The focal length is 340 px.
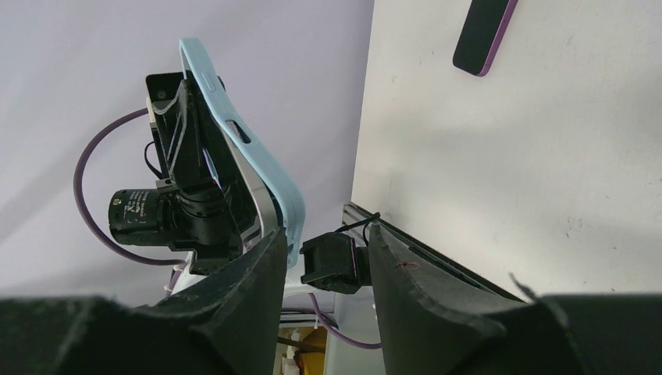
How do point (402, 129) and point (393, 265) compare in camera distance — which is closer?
point (393, 265)

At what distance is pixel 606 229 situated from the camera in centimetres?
23.8

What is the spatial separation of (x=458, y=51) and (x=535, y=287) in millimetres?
287

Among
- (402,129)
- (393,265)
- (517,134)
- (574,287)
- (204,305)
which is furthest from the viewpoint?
(402,129)

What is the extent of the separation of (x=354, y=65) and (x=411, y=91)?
0.292 meters

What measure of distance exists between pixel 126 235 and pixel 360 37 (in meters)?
0.667

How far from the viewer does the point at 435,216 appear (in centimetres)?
45.1

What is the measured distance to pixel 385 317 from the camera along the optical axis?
0.105 meters

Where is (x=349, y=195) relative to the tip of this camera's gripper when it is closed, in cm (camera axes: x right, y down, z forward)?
(4.6, -0.5, 70.7)

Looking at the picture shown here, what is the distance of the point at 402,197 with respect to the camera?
547 millimetres

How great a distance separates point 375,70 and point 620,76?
524 mm

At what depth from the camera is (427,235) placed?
464 millimetres

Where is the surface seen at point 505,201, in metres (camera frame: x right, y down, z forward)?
(0.172, 0.011, 0.332)

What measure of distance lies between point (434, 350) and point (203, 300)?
0.046 m

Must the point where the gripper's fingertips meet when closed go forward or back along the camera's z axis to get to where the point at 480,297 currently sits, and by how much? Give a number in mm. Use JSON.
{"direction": "back", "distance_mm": 79}

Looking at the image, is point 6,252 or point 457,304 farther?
point 6,252

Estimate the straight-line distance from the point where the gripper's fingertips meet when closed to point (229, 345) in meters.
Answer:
0.087

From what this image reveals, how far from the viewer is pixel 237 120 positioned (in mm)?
169

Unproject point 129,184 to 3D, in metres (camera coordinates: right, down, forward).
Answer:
(-0.439, -0.012, 0.725)

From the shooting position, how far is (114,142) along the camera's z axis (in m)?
0.703

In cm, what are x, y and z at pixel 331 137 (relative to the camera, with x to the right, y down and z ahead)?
(-0.1, -12.9, 81.7)

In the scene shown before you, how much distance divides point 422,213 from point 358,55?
0.477m

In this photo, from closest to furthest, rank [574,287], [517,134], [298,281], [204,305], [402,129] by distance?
[204,305], [574,287], [517,134], [298,281], [402,129]

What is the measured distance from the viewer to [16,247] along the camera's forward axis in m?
0.691

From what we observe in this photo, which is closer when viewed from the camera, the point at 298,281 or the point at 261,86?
the point at 298,281

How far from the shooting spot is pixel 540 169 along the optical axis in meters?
0.296

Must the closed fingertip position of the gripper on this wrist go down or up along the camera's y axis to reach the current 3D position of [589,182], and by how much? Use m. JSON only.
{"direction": "up", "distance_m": 0.024}
